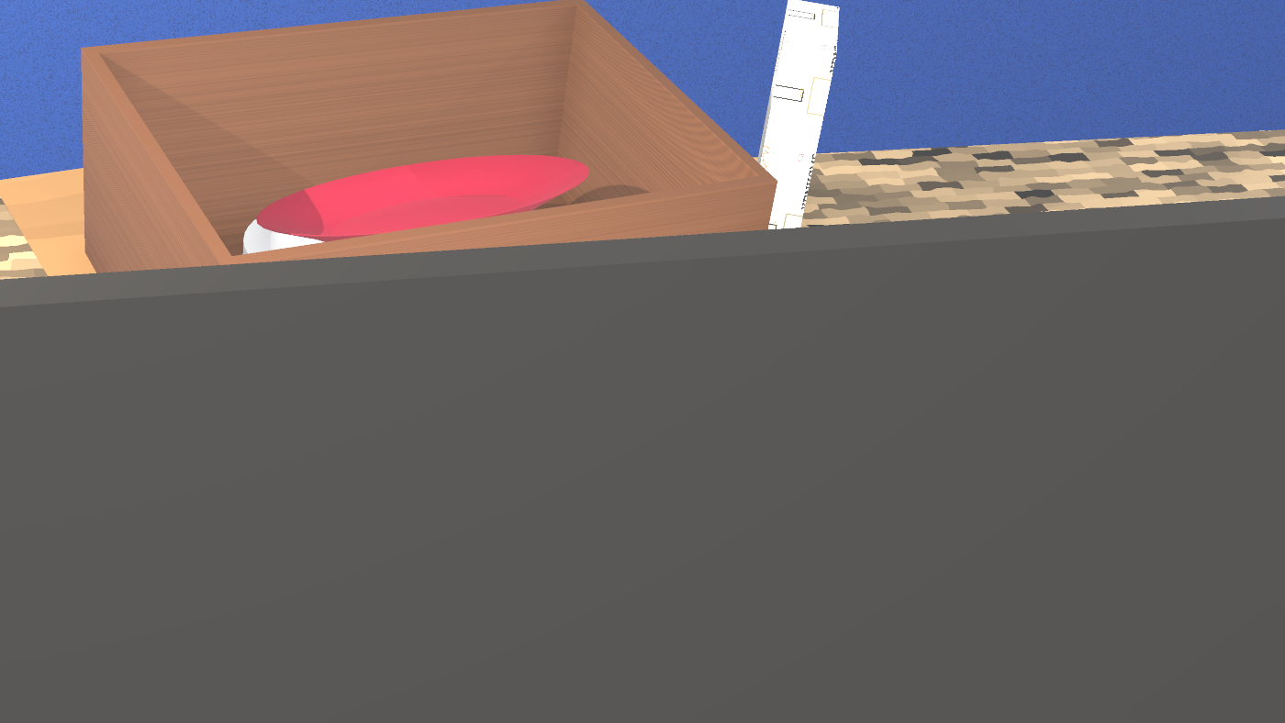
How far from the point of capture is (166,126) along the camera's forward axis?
4.918ft

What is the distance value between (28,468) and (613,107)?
818 millimetres

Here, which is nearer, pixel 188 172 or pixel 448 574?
pixel 448 574

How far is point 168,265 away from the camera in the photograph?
4.394 feet

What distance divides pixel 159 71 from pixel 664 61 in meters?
0.72

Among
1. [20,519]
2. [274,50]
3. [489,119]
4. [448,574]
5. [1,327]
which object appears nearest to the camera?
[1,327]

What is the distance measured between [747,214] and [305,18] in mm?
670

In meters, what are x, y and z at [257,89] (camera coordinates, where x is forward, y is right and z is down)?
(1.519, -0.286, -0.202)

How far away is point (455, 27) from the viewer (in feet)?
5.16

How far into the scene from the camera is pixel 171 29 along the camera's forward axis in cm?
188.2

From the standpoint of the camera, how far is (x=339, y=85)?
155.1 centimetres

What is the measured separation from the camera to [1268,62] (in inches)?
92.91

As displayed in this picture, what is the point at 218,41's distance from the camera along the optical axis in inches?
58.31

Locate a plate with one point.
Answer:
[422, 195]

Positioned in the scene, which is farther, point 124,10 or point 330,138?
point 124,10

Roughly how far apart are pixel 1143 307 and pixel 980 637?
21.6 centimetres

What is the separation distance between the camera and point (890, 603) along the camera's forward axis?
107.7 cm

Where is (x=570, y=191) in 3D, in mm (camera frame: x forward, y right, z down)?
(1682, -59, -140)
